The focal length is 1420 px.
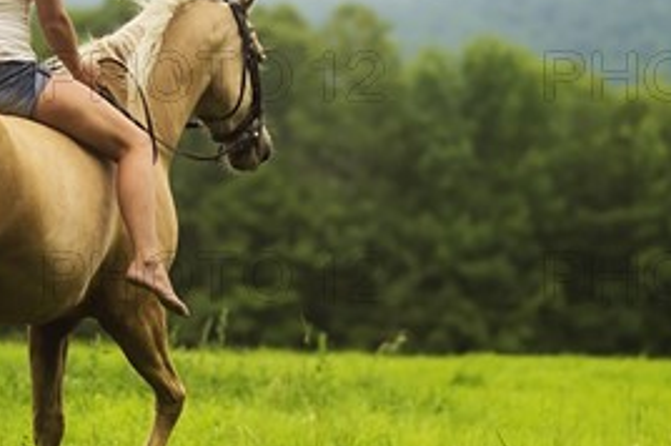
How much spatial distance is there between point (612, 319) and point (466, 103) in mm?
10682

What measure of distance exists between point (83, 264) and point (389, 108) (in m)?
48.4

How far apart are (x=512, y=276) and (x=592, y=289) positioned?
11.6 ft

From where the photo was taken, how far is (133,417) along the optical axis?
41.1 ft

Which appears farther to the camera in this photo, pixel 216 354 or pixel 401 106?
pixel 401 106

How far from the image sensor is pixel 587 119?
2258 inches

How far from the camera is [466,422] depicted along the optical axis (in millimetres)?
13477

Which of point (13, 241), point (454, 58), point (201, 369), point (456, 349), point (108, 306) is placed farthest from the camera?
point (454, 58)

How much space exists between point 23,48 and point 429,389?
32.2ft

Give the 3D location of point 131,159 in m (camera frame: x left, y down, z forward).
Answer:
(1.07, -0.33, 7.42)

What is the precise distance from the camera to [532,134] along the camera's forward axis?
5537 cm

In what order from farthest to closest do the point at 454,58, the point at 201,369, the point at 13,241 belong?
the point at 454,58, the point at 201,369, the point at 13,241

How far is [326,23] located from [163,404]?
49.9 metres

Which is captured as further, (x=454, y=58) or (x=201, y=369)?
(x=454, y=58)

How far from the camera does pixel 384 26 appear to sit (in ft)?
186

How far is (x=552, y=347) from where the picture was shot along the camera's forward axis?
163 feet

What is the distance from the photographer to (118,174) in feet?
24.4

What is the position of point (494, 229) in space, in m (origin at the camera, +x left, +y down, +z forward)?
(-5.68, 0.21, 51.28)

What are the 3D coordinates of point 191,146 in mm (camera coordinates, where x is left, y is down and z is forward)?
(4798, -2543, 47266)

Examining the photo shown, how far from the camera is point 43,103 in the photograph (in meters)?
7.18

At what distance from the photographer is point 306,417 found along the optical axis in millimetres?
12817

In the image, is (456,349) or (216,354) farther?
(456,349)

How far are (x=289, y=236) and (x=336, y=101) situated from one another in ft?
24.2
